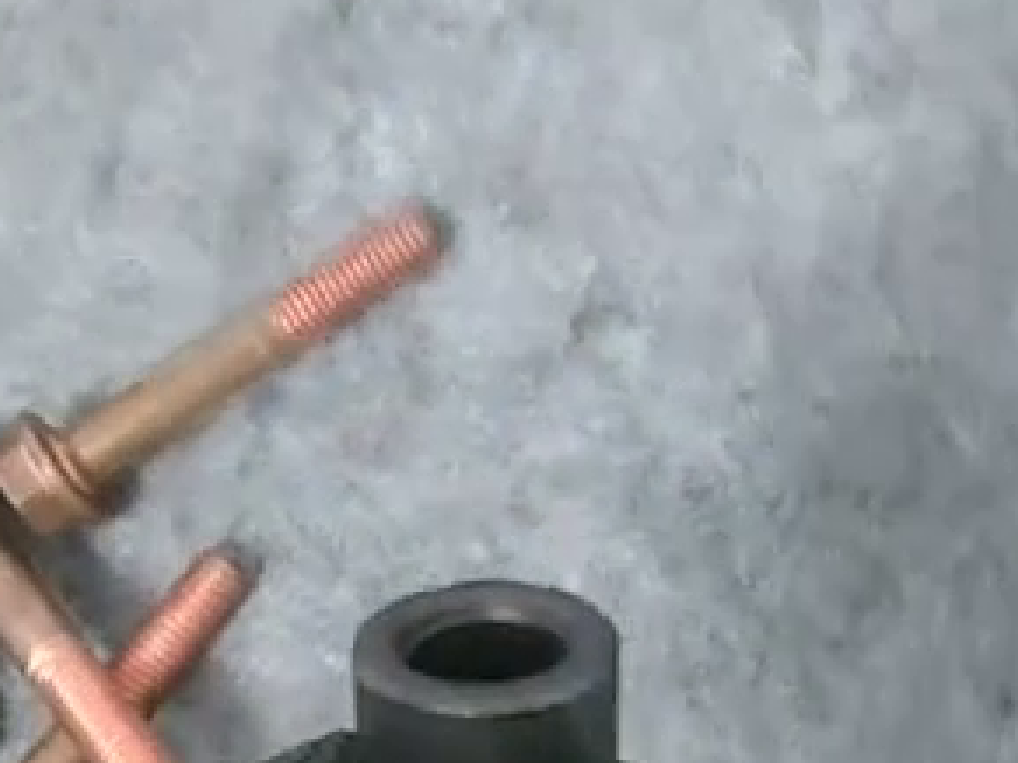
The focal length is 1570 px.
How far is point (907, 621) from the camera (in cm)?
22.2
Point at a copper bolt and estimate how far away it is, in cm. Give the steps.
Location: (54, 474)
Endpoints: (8, 496), (436, 258)
Size in the image = sqrt((436 - 8)^2 + (496 - 258)^2) = 490 px
Actual size ≈ 7.3 cm
Depth = focal length * actual size / size in the image = 1570 * 7.3 / 490 = 23.4 cm
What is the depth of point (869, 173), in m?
0.24
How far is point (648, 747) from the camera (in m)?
0.22
